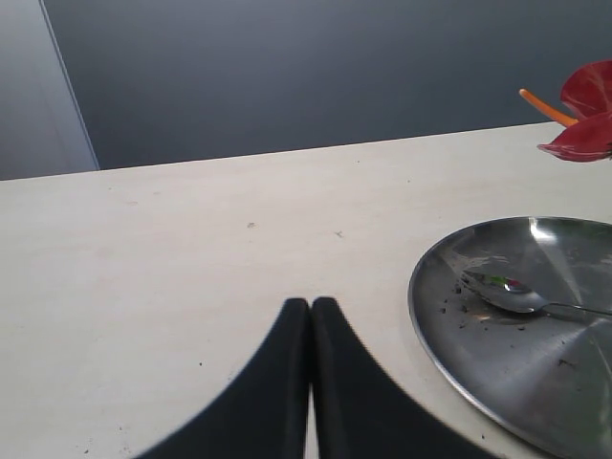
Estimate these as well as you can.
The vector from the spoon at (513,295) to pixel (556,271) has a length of 0.059 metres.
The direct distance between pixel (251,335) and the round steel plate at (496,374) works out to 0.184 metres.
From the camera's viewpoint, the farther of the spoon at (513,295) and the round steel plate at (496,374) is the spoon.
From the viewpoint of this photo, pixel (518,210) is 0.526 metres away.
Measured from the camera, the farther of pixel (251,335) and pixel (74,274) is pixel (74,274).
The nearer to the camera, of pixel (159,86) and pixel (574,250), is pixel (574,250).
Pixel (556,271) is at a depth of 0.414 metres.
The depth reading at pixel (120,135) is 1.025 metres.
